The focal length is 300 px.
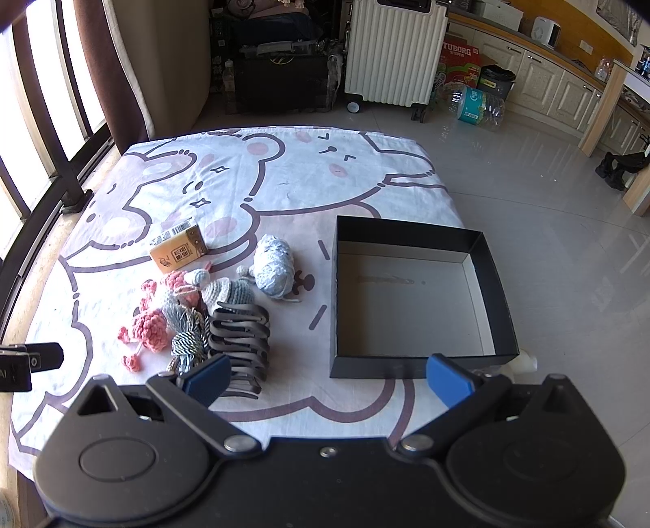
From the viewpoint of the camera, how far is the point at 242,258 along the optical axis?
0.391 meters

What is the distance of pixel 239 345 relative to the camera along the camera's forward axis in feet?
0.923

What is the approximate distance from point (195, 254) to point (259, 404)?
0.216 metres

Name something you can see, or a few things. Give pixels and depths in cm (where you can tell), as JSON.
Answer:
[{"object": "white suitcase", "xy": [394, 53], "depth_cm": 85.1}, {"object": "dark crate", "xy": [284, 77], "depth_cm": 88.7}, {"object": "yellow carton", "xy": [178, 249], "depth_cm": 35.1}, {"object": "empty black box", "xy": [414, 358]}, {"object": "pale blue yarn ball", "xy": [274, 262], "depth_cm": 34.2}, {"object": "water bottle", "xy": [477, 104]}]

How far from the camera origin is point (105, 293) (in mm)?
346

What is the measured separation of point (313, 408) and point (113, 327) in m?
0.277

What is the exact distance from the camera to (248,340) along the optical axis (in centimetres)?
27.5

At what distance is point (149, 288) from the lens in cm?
33.4

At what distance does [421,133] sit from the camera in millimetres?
1008

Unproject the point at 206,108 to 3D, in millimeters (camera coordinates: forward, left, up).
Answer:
(1011, 507, 710)

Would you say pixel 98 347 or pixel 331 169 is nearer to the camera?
pixel 98 347

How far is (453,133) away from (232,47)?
3.190 ft

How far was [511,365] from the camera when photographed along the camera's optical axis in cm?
33.3

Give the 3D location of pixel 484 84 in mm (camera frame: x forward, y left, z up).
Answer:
(1124, -761, 985)

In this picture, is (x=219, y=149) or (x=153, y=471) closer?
(x=153, y=471)

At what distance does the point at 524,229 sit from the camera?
0.745m

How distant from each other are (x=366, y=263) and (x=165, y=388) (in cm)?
34.3

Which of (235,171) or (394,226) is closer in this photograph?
(394,226)
